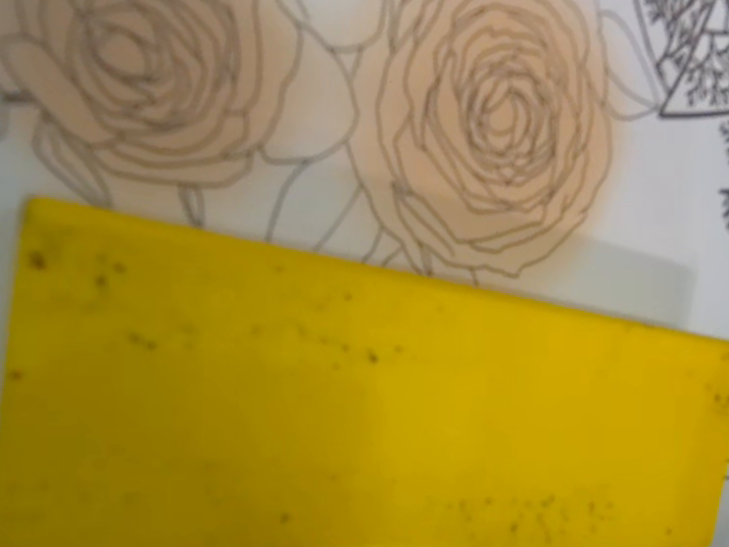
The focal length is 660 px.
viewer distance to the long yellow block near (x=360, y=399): 68 millimeters.
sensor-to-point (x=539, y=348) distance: 76 millimeters.
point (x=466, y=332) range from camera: 72 millimeters.
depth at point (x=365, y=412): 69 millimeters.
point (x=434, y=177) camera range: 86 millimeters.
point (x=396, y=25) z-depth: 83 millimeters.
